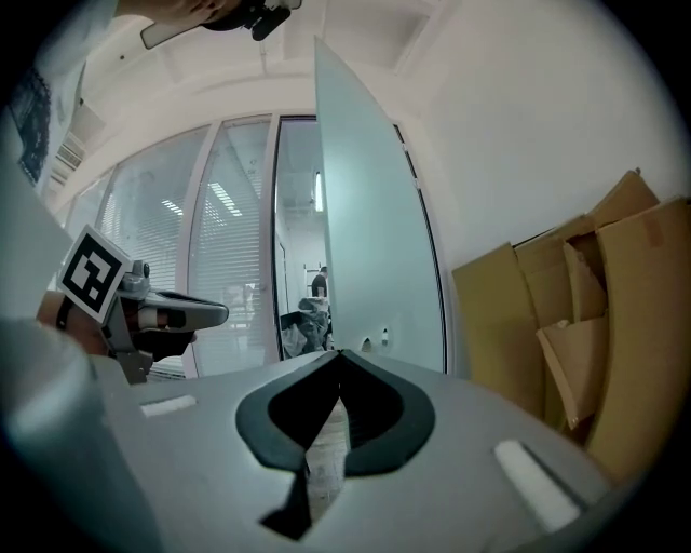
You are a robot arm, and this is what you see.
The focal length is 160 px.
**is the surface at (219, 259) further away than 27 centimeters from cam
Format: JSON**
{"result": true}

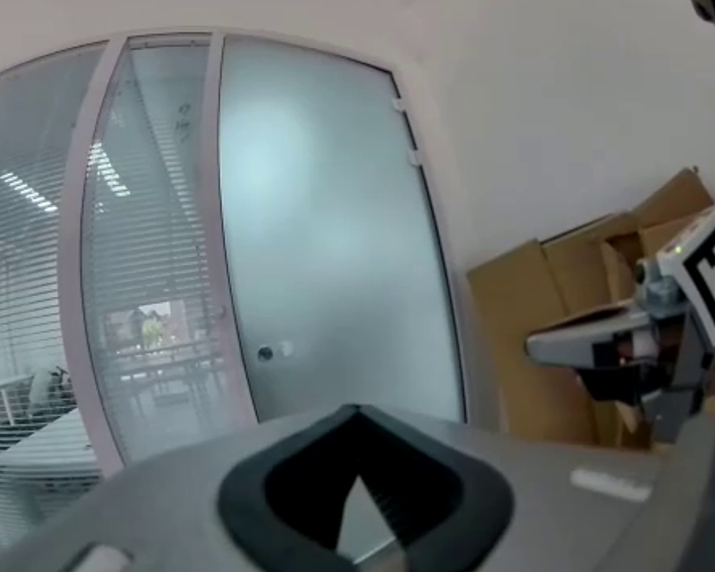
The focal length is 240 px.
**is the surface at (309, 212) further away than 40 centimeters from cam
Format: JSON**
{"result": true}

